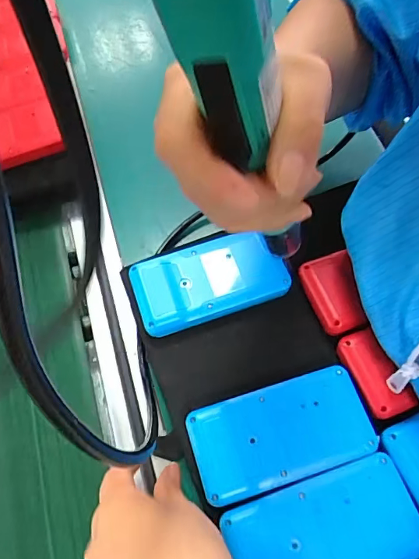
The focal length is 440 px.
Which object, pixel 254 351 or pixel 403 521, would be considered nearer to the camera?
pixel 403 521

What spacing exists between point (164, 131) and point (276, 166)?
0.043 metres

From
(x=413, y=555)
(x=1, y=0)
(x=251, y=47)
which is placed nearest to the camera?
(x=251, y=47)

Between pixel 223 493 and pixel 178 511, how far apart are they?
0.137 feet

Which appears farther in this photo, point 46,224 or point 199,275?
point 46,224

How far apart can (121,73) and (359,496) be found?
522 mm

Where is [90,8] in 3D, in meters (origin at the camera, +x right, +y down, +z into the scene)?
(-0.164, -0.376, 0.614)

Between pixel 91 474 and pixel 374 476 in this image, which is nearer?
pixel 374 476

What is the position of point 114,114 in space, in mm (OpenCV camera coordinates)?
(-118, -205, 553)

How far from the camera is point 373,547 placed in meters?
0.275

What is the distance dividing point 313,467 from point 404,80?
10.75 inches

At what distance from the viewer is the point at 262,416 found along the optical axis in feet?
1.007

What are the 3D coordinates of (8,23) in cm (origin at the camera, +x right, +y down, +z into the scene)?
(-22.8, -29.1, 50.4)

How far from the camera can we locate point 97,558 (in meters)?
0.239

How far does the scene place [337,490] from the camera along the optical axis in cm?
28.8

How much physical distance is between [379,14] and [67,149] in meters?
0.299

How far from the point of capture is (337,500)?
0.936ft

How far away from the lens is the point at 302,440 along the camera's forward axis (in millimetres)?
301

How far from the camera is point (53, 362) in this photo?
40.5 centimetres

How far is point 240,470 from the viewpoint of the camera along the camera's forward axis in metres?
0.293

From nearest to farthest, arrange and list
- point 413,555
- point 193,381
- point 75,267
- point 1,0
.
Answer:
point 413,555 → point 193,381 → point 75,267 → point 1,0

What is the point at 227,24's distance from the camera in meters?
0.126

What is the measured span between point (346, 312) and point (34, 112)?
357 millimetres
